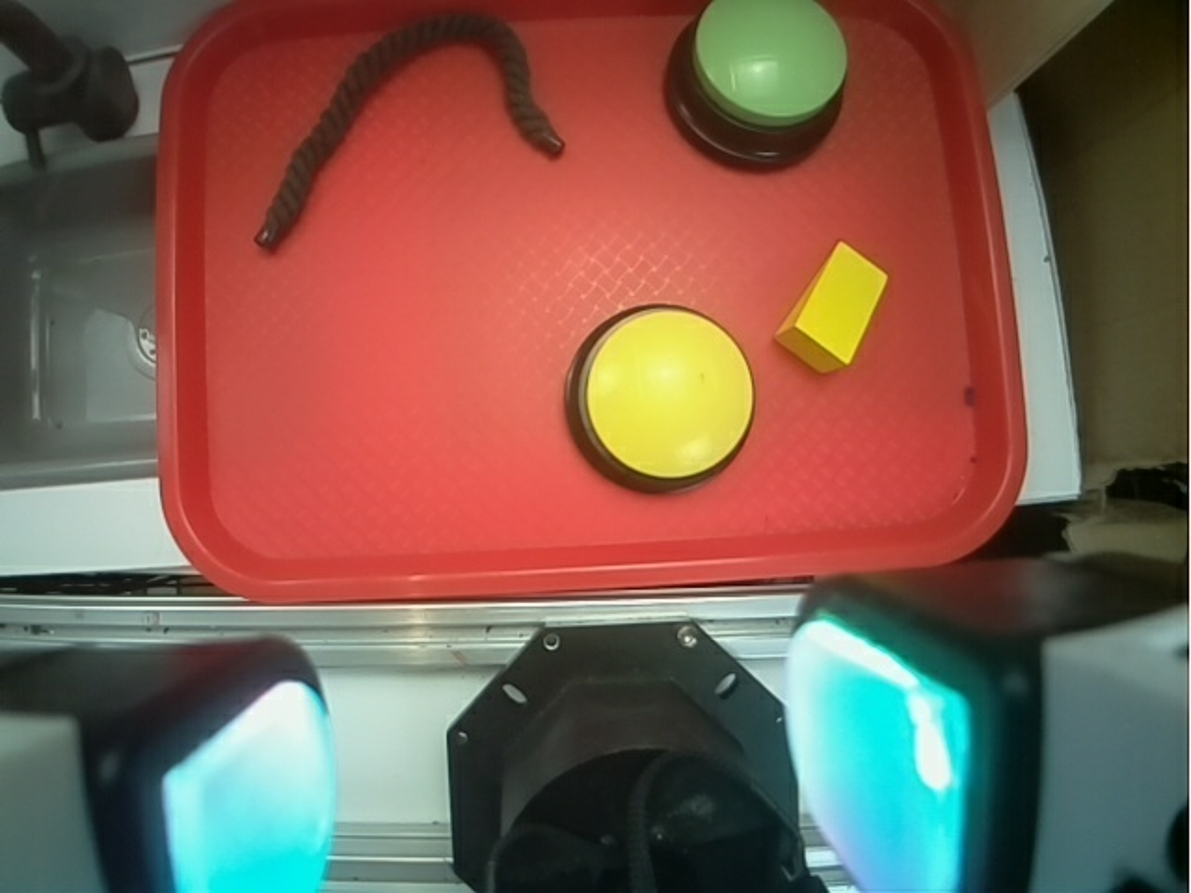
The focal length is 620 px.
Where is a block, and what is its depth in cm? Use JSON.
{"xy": [834, 307], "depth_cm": 27.7}
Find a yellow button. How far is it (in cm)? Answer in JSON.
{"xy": [667, 393], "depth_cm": 26.2}
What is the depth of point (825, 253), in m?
0.298
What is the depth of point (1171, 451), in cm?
25.4
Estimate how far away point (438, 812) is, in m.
0.280
